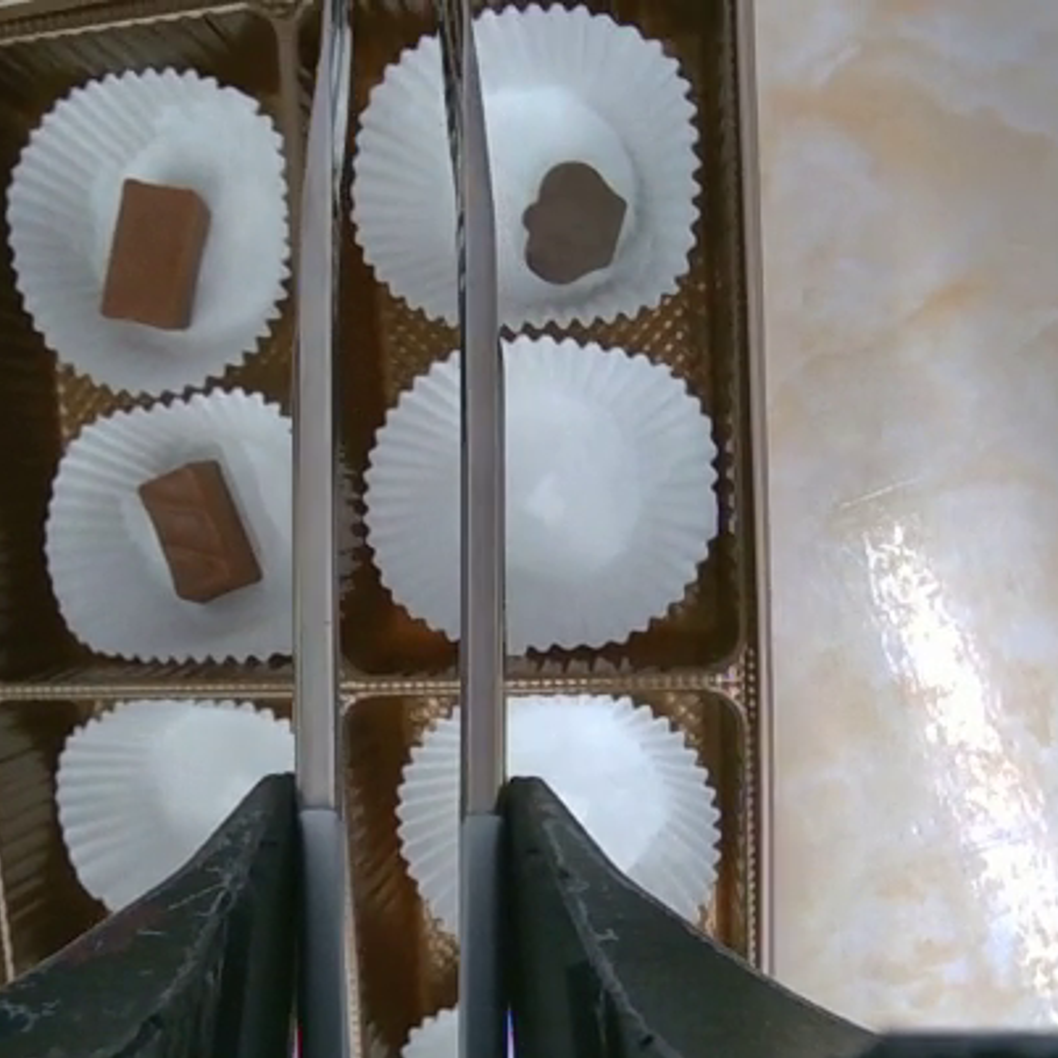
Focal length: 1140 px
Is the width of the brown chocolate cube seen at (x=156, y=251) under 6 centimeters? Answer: Yes
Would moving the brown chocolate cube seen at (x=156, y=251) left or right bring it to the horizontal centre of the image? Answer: right
